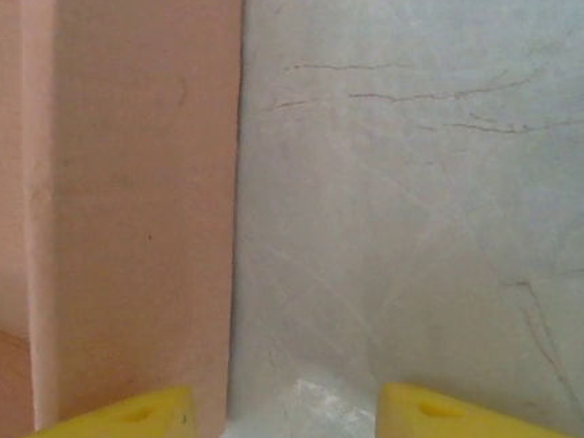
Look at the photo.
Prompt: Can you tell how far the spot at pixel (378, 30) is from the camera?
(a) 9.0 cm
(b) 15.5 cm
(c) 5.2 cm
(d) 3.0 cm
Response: (a) 9.0 cm

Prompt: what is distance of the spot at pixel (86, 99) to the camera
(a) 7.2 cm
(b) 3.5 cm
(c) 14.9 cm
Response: (a) 7.2 cm

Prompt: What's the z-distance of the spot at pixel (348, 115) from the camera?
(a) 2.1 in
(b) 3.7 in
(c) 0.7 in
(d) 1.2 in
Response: (b) 3.7 in

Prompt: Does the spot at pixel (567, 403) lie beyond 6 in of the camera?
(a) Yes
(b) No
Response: (b) No

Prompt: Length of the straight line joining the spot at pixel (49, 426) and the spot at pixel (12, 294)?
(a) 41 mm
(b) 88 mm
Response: (b) 88 mm

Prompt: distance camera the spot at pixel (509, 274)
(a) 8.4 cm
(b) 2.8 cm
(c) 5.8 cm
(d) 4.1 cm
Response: (a) 8.4 cm

